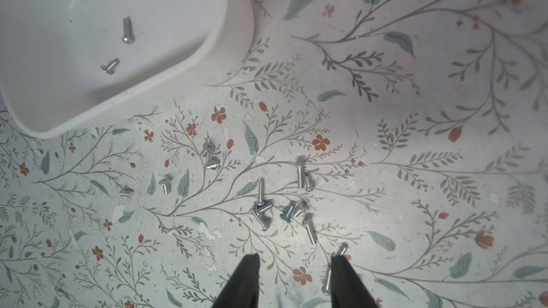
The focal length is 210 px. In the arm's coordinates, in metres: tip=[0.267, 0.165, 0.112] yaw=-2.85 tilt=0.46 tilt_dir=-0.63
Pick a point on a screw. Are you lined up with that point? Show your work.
Screw: pixel (307, 222)
Spot straight below the gripper: (327, 195)
Offset right in the image ≈ -0.016 m
Offset up in the image ≈ -0.023 m
Image right, in the arm's axes = (cos(yaw), sin(yaw)) = (cos(-2.85), sin(-2.85)) = (-0.958, -0.287)
Image up, in the arm's axes = (-sin(yaw), cos(yaw)) = (0.287, -0.958)
Move = offset right · image right + offset up · image up = -0.016 · (-0.958, -0.287) + (-0.023) · (0.287, -0.958) = (0.009, 0.027) m
New position = tip + move = (0.267, 0.165) + (0.009, 0.027) = (0.276, 0.192) m
Distance to move = √(0.009² + 0.027²) = 0.028 m
Lined up (within 0.02 m)? 0.028 ≥ 0.02, so no
